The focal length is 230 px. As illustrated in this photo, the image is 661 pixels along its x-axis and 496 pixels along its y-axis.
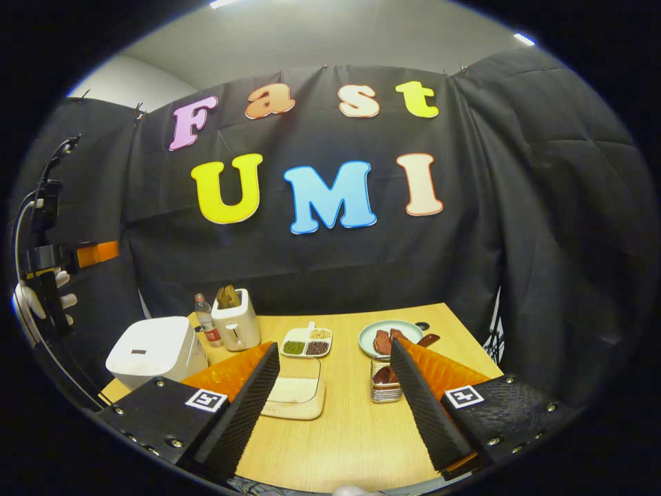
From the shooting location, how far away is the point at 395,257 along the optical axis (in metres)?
0.88

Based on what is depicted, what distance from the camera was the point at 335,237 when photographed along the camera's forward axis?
2.856ft

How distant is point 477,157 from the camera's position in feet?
2.55

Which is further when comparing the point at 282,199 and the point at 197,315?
the point at 282,199

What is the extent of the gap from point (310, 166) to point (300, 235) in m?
0.31

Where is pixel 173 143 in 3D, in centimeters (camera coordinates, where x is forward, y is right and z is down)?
(75.2, -76.1, -57.8)

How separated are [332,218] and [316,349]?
544 mm

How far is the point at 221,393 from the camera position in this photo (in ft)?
0.22

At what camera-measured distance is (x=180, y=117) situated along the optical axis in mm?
733

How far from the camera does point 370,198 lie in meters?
0.85

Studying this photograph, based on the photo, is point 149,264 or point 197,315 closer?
point 197,315

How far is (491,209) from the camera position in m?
0.78

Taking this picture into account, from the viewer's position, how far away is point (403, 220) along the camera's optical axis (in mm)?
856

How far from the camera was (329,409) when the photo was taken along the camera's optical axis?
36.2 centimetres

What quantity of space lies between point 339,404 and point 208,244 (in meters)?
0.82

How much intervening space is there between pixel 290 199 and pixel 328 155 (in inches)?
9.94

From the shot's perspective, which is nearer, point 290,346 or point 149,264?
point 290,346

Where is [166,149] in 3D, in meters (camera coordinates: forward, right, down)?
(0.753, -0.797, -0.552)

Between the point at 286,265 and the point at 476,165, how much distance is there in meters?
0.99

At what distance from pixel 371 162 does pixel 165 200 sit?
933mm

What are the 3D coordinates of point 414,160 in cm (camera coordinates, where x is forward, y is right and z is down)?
(81.7, 34.8, -41.5)
